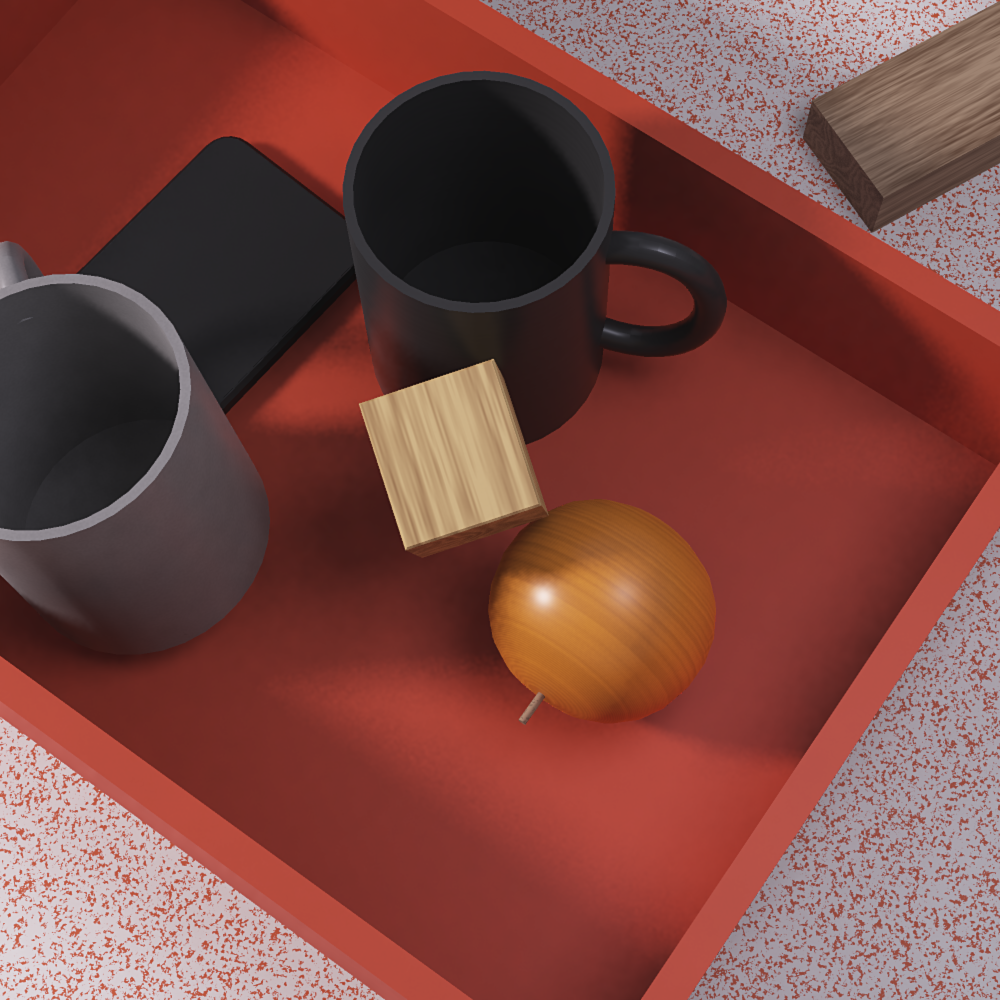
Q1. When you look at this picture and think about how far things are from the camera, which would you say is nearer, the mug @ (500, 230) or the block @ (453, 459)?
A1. The block.

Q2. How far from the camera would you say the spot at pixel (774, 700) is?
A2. Around 24.6 inches.

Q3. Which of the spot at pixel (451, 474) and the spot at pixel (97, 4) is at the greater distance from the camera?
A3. The spot at pixel (97, 4).

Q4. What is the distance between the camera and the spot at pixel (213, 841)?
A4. Around 21.3 inches.

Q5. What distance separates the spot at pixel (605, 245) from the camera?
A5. Around 22.5 inches.

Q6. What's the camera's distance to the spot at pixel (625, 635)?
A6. Around 22.3 inches.

